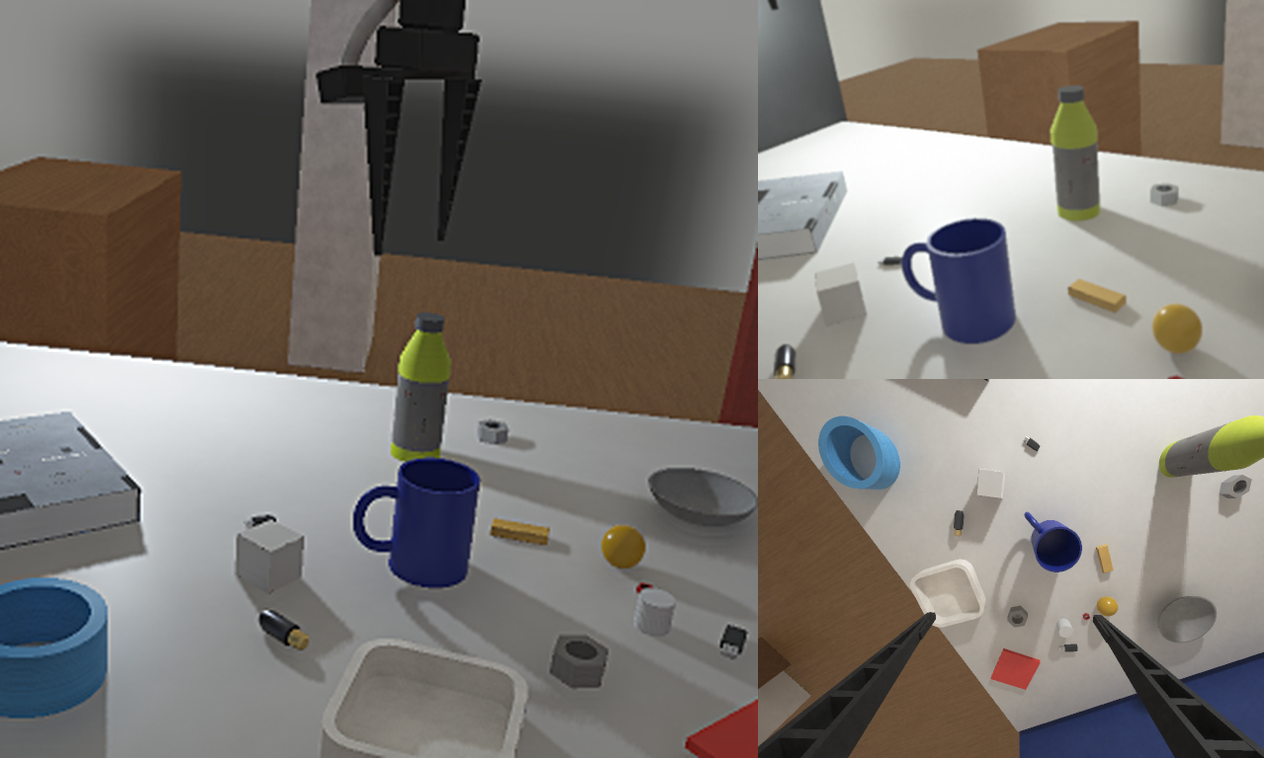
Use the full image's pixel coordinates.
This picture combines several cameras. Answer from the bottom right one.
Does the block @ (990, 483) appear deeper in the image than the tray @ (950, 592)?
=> No.
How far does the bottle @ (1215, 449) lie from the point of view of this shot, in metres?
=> 0.25 metres or so.
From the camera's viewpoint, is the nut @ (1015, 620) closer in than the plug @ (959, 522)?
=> No.
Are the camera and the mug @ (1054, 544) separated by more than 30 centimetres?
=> Yes.
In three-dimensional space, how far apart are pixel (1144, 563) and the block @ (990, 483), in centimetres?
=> Roughly 33 centimetres in a straight line.
